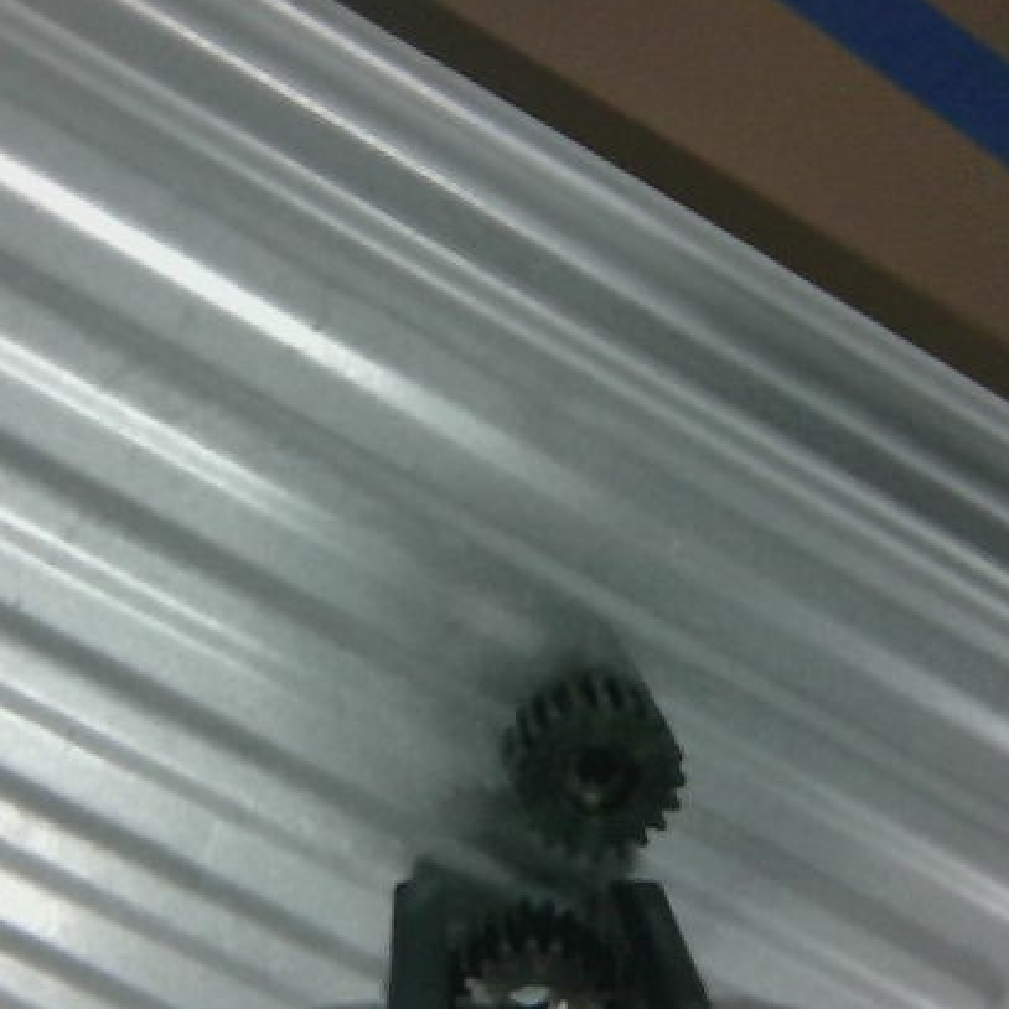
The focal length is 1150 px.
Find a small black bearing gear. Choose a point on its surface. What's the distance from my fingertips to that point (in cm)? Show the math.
Where the fingertips would meet: pixel (526, 958), depth ~ 16.0 cm
Small black bearing gear: pixel (593, 754), depth ~ 14.4 cm
Ahead = object depth - fingertip depth = 14.4 - 16.0 = -1.6 cm
Right of the fingertips ~ 0.7 cm
Down from the fingertips ~ -3.1 cm
Total distance = sqrt(ahead**2 + right**2 + down**2) = sqrt((-1.6)**2 + 0.7**2 + (-3.1)**2) = 3.6 cm
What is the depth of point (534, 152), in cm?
13.9
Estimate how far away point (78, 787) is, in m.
0.154
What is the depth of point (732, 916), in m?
0.159
